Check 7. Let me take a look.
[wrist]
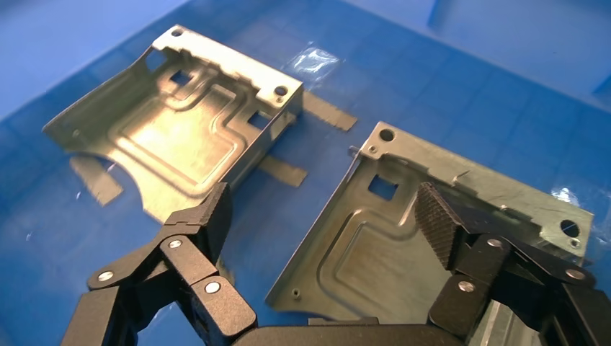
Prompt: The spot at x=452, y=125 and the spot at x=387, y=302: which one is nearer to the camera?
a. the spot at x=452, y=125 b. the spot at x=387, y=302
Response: b

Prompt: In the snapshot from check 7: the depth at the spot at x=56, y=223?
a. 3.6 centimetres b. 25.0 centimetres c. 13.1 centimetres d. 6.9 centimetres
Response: b

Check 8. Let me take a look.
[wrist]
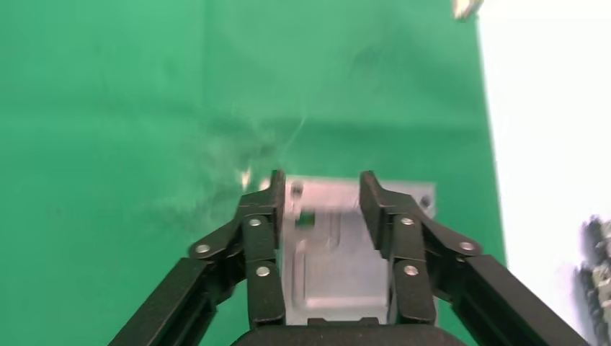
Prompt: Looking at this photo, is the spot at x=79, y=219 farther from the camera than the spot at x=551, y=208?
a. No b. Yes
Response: a

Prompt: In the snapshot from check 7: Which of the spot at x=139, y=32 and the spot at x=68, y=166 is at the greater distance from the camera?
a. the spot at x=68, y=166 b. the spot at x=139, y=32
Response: b

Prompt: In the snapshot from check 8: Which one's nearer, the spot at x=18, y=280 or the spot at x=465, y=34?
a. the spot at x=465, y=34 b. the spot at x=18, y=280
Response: b

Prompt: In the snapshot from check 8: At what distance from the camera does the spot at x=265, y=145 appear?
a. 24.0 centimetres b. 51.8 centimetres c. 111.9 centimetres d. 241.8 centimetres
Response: a

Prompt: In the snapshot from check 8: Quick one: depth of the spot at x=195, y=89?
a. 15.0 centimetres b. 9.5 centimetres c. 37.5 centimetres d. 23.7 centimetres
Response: d

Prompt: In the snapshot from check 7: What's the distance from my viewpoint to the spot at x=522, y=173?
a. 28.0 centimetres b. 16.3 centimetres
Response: a

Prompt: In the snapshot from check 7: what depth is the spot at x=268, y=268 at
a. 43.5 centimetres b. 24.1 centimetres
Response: b

